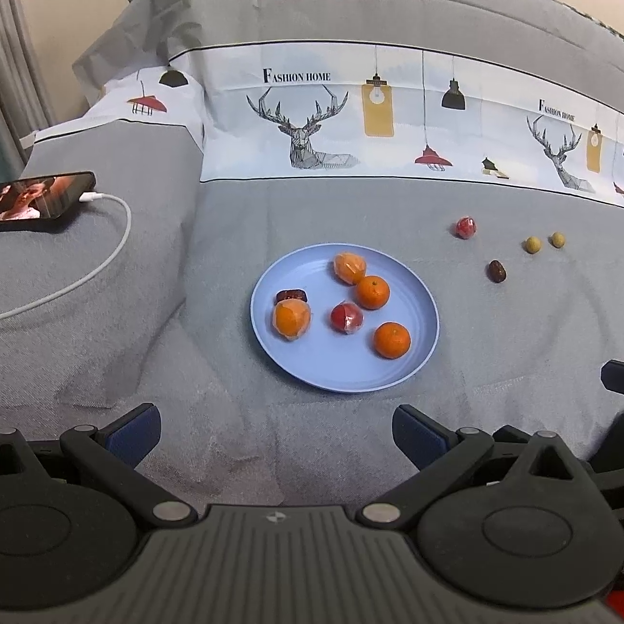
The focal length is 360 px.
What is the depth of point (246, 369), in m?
0.339
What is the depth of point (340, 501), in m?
0.268
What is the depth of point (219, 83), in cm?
54.0
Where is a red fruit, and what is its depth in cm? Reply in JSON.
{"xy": [346, 317], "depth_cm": 35.0}
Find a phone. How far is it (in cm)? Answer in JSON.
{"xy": [29, 202], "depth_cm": 25.8}
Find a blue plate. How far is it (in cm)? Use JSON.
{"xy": [325, 358], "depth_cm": 34.5}
